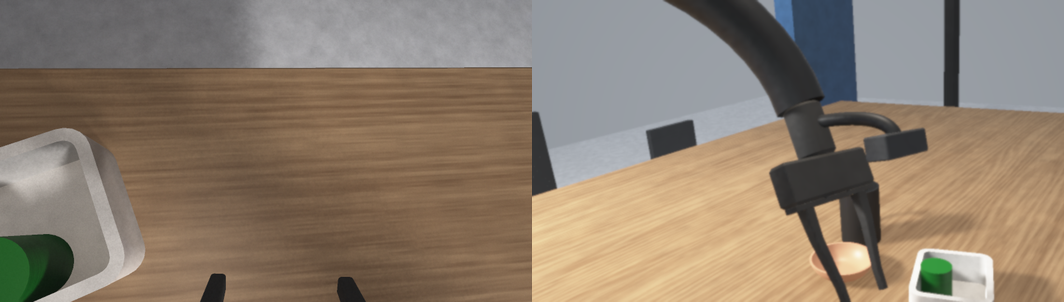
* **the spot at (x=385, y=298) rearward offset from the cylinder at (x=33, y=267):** 6.3 centimetres
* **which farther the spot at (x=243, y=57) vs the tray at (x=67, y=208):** the spot at (x=243, y=57)
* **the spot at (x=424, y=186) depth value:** 24.3 centimetres
